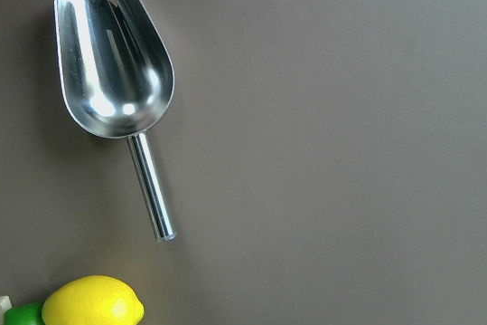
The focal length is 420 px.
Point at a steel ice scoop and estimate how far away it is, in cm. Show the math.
Pixel: (113, 57)
Edge pixels: (71, 117), (169, 104)
Size in pixels = √((169 − 71)² + (117 − 104)²) = 99 px
Physical size ≈ 8.4 cm
Distance from the camera = focal length × physical size ÷ size in pixels = 420 × 8.4 ÷ 99 = 35.6 cm
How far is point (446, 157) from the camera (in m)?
0.411
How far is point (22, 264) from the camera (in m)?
0.420
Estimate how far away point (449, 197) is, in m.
0.416
